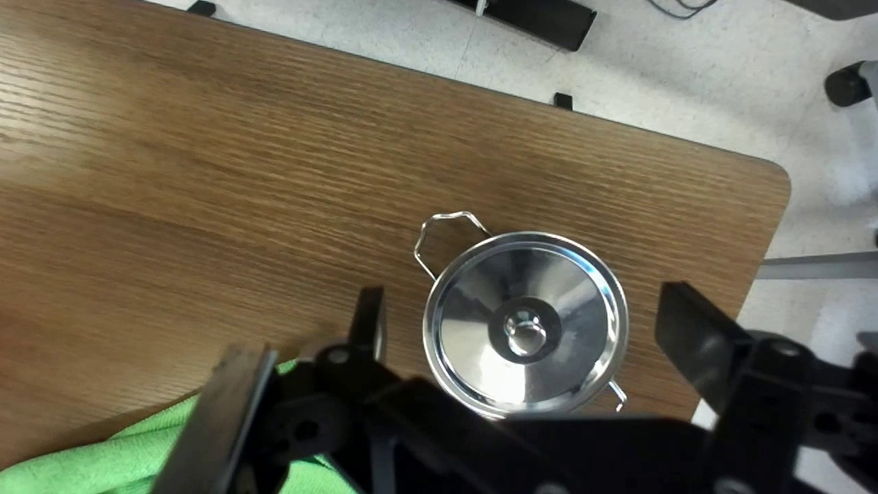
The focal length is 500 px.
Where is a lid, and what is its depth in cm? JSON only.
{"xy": [525, 313], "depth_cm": 25.2}
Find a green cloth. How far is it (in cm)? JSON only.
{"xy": [111, 467], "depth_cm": 29.6}
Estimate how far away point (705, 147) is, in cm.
26.2
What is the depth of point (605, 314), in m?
0.248
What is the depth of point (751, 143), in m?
0.955
